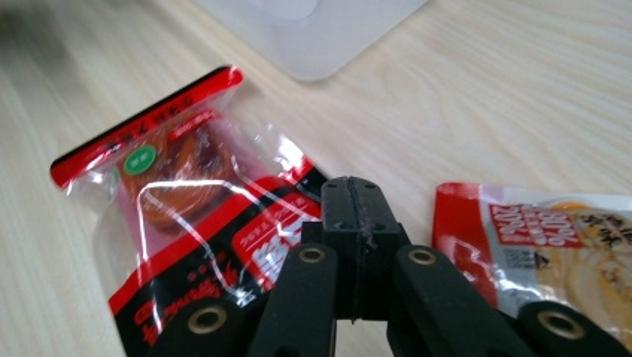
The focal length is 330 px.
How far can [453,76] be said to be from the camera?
19.3 centimetres

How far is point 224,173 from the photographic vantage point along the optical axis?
0.512 feet

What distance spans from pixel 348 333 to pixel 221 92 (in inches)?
5.73

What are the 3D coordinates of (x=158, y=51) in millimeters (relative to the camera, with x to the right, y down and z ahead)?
(-115, -93, 235)

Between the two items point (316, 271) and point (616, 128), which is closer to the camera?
point (316, 271)

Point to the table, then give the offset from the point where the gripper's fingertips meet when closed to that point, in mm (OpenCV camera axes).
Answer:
[522,97], offset (108, -52, 69)

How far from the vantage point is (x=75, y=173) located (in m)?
0.174

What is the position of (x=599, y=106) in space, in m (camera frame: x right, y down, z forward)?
(0.153, -0.039, 0.173)

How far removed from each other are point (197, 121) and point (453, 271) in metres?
0.146

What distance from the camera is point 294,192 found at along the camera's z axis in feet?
0.493

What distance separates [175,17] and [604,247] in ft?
0.977

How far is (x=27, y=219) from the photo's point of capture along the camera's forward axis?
0.595 feet

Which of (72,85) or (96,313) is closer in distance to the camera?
(96,313)

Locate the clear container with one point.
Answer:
(313, 30)

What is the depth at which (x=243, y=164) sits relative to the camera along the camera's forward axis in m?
0.158

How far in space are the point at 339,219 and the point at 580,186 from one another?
0.142 meters

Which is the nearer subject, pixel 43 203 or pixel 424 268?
pixel 424 268

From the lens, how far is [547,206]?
143 millimetres

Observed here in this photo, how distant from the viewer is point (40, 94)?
0.751 ft
